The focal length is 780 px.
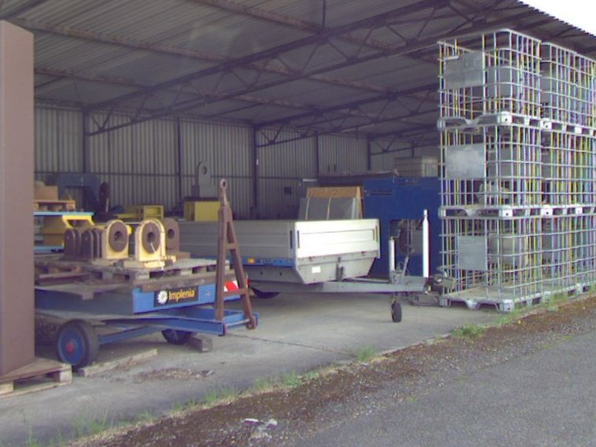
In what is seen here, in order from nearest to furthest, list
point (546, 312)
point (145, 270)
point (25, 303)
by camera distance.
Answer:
point (25, 303)
point (145, 270)
point (546, 312)

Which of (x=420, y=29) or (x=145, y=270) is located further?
(x=420, y=29)

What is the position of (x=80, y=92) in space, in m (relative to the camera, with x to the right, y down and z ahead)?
(-5.97, -3.44, 20.77)

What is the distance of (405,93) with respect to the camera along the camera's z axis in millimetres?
26112

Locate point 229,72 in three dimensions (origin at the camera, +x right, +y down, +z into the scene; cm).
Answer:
(-181, -382, 2024)

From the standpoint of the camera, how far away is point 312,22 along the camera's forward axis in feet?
54.1

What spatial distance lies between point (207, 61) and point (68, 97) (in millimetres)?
4777

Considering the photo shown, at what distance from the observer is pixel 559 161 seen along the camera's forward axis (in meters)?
11.2

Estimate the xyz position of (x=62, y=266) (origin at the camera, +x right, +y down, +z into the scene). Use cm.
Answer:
(-225, 39, 730)

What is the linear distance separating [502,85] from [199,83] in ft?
37.9

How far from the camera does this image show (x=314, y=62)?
20.2 metres

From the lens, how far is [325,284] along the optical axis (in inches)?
378

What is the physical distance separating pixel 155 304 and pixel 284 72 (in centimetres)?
1515

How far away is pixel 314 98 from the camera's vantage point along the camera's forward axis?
25.2 metres

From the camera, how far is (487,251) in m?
12.3

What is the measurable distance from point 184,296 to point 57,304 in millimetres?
1142

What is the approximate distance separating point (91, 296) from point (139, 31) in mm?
10797

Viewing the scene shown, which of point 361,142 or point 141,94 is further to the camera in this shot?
point 361,142

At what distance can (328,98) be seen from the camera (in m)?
25.5

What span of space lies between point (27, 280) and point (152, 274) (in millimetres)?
1133

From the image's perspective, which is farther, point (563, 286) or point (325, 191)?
point (325, 191)

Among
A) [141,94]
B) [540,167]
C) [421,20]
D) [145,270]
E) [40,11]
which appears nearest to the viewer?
[145,270]

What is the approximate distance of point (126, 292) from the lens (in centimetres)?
634
